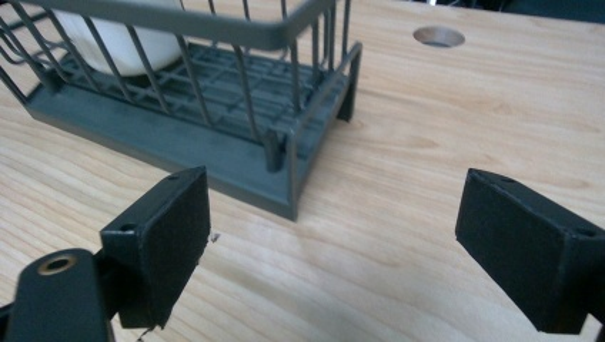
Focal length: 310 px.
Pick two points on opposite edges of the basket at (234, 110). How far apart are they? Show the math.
Real size: about 24.1 cm
Edges: (26, 109), (353, 109)
Size in pixels = 353 - 26 = 327 px
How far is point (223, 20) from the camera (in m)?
0.10
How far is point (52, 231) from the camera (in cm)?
17.0
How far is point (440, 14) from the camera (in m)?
0.35
